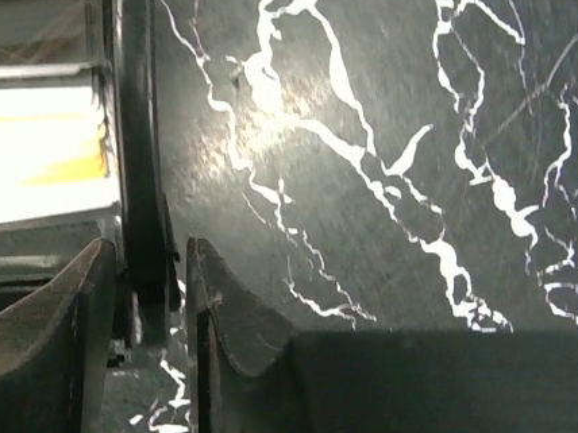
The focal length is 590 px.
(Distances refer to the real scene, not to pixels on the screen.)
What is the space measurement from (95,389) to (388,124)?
155 millimetres

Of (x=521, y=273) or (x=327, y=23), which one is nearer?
(x=327, y=23)

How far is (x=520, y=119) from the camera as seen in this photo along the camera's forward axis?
245mm

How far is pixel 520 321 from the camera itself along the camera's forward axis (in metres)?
0.28

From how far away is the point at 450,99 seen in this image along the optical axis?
0.23m

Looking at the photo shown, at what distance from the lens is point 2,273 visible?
18.5 cm

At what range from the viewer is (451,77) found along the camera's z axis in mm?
231

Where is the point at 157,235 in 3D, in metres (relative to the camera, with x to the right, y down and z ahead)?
(-0.031, 0.004, 0.135)

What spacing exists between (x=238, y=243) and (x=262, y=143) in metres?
0.04

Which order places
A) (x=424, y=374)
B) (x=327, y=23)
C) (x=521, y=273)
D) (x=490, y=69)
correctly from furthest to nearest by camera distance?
(x=521, y=273), (x=490, y=69), (x=327, y=23), (x=424, y=374)

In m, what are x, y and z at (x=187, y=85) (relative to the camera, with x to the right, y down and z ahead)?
(-0.037, -0.047, 0.206)

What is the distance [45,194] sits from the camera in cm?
17.8

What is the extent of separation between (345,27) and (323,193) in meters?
0.06

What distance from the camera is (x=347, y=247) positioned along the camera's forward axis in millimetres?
247

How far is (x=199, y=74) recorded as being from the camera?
0.675ft

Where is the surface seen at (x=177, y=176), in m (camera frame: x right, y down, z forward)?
(-0.042, -0.015, 0.217)

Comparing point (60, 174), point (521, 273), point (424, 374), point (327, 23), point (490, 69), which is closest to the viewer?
point (424, 374)

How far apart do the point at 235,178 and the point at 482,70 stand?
101 millimetres

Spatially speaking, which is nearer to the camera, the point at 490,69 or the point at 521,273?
the point at 490,69

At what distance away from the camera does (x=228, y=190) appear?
0.23 meters

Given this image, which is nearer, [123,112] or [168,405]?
[123,112]

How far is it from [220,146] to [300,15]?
0.06 m

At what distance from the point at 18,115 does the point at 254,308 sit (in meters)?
0.11
